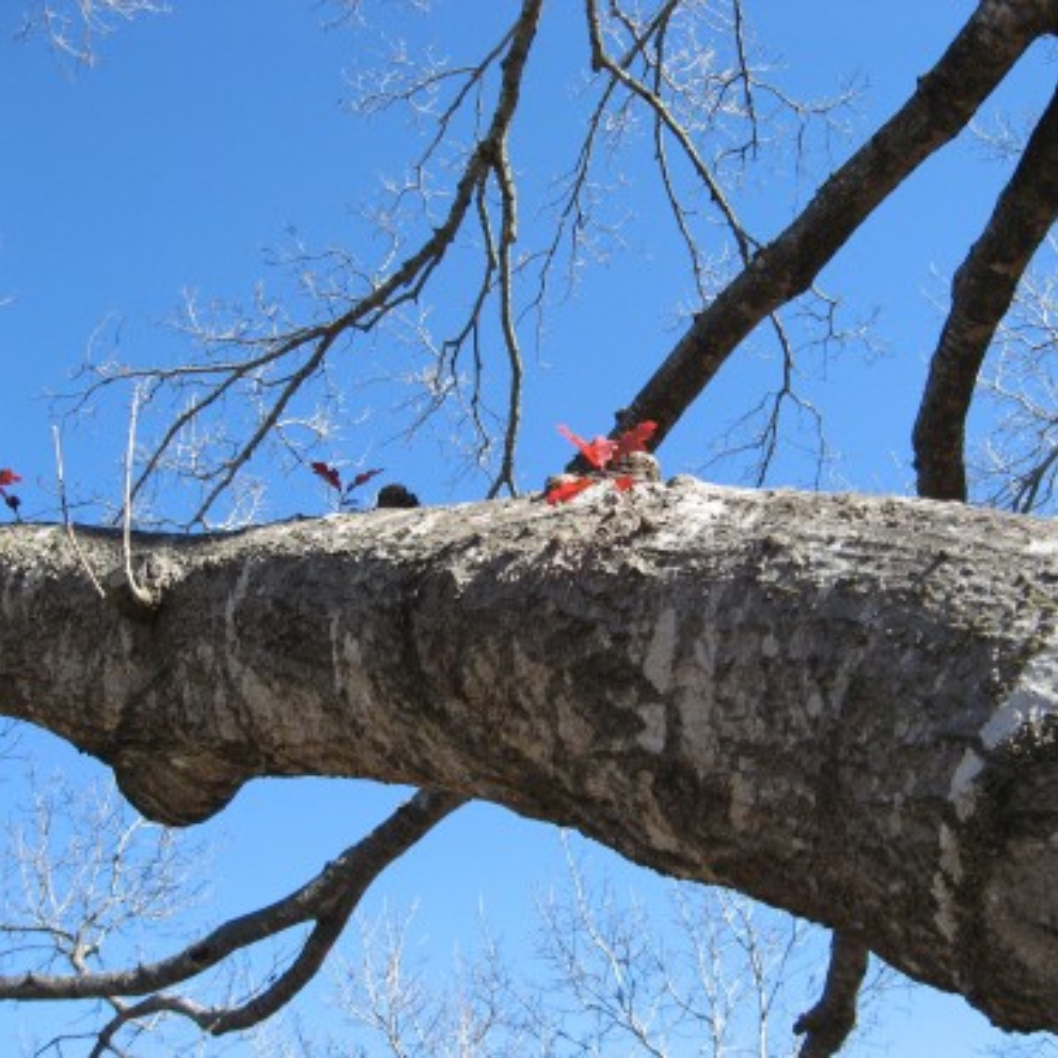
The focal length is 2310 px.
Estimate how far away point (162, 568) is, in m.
2.232
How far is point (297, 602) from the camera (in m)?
2.080
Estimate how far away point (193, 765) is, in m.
2.221
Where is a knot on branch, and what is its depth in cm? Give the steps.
Position in the image: (176, 785)
Edge pixels: (117, 777), (238, 791)
Apparent span = sqrt((238 - 117)**2 + (791 - 777)**2) = 122 px
Real span ~ 12.0 cm
Depth = focal length * real span / apparent span = 2310 * 12.0 / 122 = 227.2 cm
